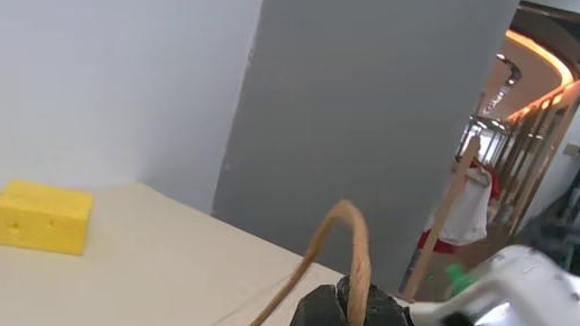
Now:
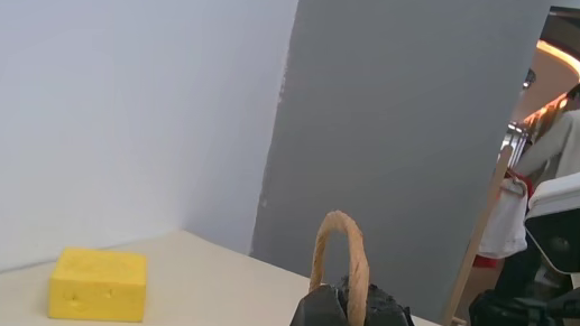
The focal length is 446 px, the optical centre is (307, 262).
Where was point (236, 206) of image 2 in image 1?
[197, 166]
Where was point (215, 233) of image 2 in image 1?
[175, 190]
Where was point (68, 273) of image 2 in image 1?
[11, 202]
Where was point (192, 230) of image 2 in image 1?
[151, 183]
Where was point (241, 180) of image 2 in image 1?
[205, 141]
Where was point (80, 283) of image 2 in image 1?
[22, 212]
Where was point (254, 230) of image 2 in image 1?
[215, 192]
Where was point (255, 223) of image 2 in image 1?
[217, 185]
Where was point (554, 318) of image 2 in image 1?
moved
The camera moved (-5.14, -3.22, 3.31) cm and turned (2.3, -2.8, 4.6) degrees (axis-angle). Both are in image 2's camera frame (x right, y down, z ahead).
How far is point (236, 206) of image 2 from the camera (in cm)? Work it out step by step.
Match in image 1: (197, 166)
Lens distortion: small
Corrected for the turn = (197, 166) rotated by (-2.3, 2.8, -4.6) degrees = (214, 194)
Shift in x = 214 - 236 = -22 px
Pixels from centre = 214 - 307 = -93 px
Depth = (focal length × move right - pixels from centre × move ahead) / shift = (446 × (-5.14) - (-93) × 3.31) / (-22) = (-2292.44 - (-307.83)) / (-22) = -1984.61 / (-22) = 90.2 cm
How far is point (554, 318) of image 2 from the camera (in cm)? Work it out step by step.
Match in image 1: it moved, so can't triangulate
Depth by eye ≈ 20.6 cm
